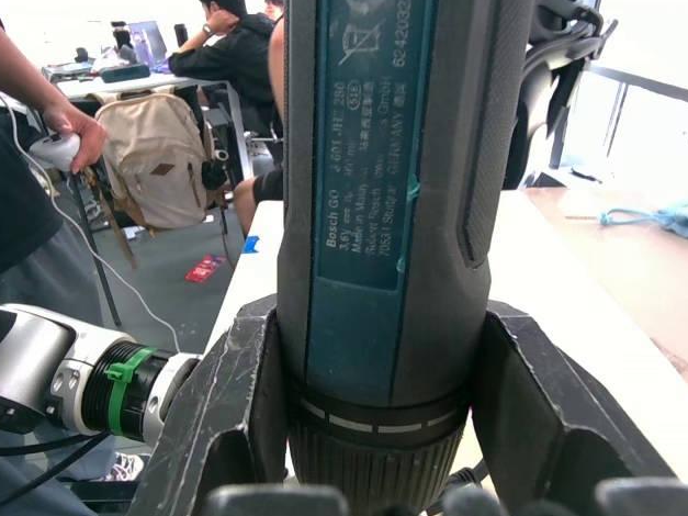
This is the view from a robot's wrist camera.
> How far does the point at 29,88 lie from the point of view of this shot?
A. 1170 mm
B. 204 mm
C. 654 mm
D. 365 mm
C
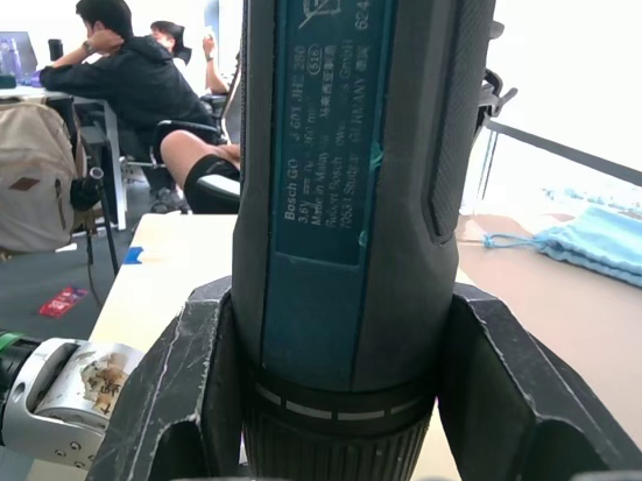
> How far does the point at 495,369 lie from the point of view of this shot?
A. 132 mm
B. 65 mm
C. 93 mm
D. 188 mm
B
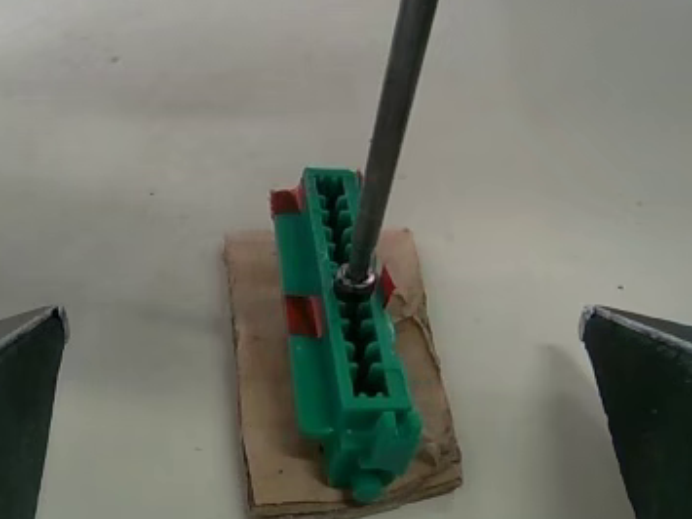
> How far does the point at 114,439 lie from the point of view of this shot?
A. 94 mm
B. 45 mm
A
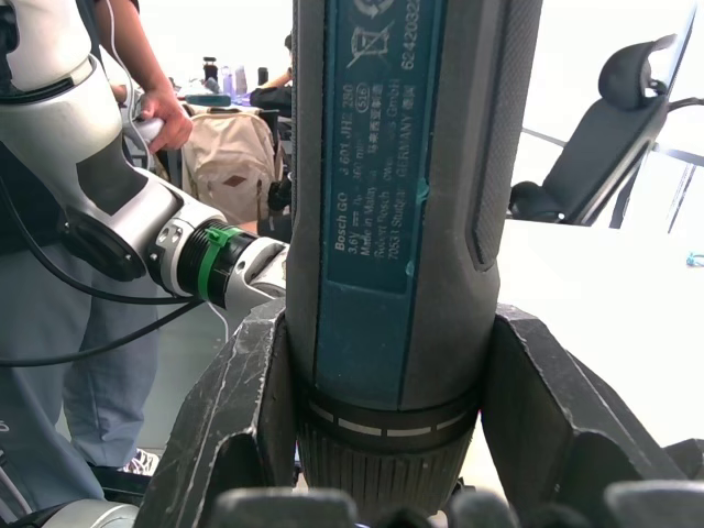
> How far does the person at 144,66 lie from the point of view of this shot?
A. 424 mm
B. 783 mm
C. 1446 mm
B
